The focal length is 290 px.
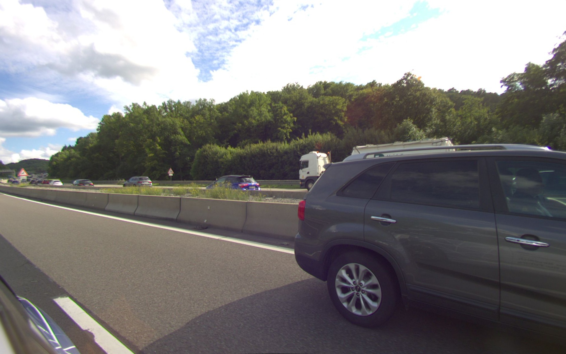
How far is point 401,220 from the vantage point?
2666mm

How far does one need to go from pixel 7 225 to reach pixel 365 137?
125 feet

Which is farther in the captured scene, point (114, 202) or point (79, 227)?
point (114, 202)

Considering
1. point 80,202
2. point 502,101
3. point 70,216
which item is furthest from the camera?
point 502,101

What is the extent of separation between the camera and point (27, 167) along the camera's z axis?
4159 centimetres

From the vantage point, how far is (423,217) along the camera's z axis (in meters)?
2.63

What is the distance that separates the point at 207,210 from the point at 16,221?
864 centimetres

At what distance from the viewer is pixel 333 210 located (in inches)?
123

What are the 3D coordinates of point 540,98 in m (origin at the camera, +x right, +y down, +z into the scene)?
(37.08, -10.61, 41.71)

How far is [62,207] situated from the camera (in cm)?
1830

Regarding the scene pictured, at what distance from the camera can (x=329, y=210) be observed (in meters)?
3.15

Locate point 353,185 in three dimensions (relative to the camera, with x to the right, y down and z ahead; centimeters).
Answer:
(79, 10, 309)

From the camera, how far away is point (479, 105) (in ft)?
129

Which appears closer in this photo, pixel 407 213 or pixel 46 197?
pixel 407 213

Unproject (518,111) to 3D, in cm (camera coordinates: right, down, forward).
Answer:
(3568, -934, 4375)

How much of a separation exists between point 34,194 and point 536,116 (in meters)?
62.3

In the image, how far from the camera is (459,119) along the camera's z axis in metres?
41.5

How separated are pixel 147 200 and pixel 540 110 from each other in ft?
172

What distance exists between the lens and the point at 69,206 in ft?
61.3

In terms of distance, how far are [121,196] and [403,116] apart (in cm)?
3905

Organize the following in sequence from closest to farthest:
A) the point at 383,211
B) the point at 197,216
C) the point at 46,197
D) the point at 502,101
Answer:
1. the point at 383,211
2. the point at 197,216
3. the point at 46,197
4. the point at 502,101

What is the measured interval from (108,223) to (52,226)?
1676mm
